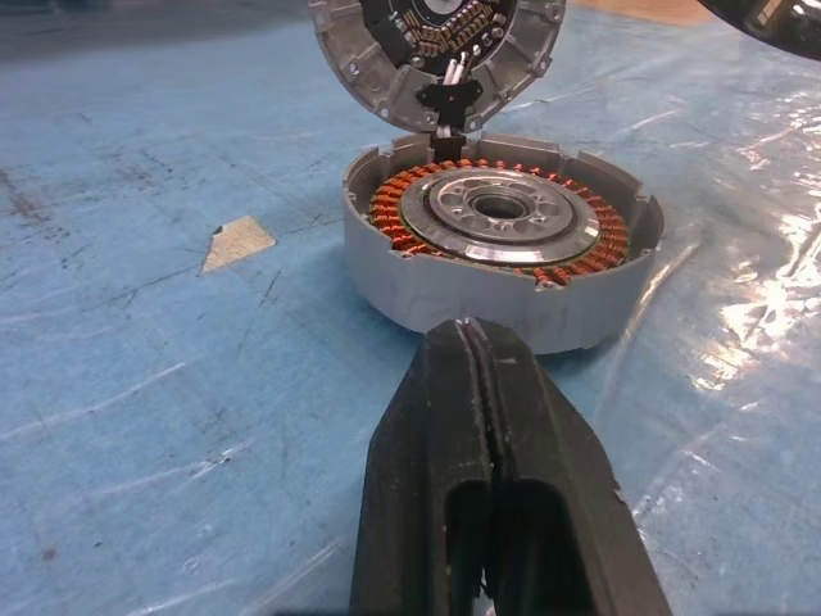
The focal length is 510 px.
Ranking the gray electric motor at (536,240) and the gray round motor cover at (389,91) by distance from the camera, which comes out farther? The gray round motor cover is the farther one.
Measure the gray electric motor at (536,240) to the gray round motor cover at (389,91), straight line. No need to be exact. Somewhere around 75 mm.
